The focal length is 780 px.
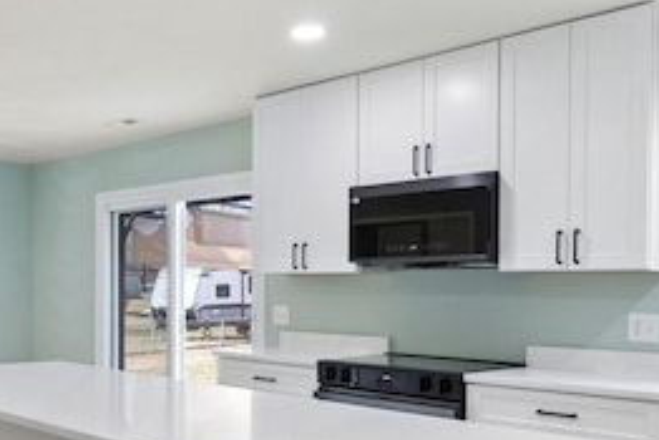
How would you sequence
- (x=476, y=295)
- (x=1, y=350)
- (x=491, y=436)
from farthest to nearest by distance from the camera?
(x=1, y=350) > (x=476, y=295) > (x=491, y=436)

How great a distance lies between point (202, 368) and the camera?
18.2ft

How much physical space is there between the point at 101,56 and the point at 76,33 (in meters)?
0.33

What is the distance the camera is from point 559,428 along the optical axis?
3.09 m

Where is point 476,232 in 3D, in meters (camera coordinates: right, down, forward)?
(0.60, 0.07, 3.57)

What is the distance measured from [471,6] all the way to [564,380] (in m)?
1.50

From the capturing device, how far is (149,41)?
3.47m

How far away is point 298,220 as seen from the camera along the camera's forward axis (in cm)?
427

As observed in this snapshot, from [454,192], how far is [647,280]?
841mm

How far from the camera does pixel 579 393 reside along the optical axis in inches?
121

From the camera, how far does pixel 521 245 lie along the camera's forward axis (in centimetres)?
354

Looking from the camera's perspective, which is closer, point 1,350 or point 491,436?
point 491,436

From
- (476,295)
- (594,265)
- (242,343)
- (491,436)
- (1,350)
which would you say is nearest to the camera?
(491,436)

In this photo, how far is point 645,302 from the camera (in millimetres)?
3472

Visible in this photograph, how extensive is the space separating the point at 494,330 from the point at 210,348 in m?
2.31

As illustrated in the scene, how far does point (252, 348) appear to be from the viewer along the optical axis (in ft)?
16.0

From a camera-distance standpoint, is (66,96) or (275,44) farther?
(66,96)

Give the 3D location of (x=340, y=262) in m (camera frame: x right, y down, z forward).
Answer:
(0.04, 0.23, 4.08)

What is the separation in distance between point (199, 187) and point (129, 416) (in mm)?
3312

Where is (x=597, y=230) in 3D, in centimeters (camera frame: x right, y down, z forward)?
(102, 5, 336)

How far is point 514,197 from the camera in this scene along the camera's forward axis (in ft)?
11.7

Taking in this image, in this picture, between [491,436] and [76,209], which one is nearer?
[491,436]

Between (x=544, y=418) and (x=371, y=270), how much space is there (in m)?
1.29
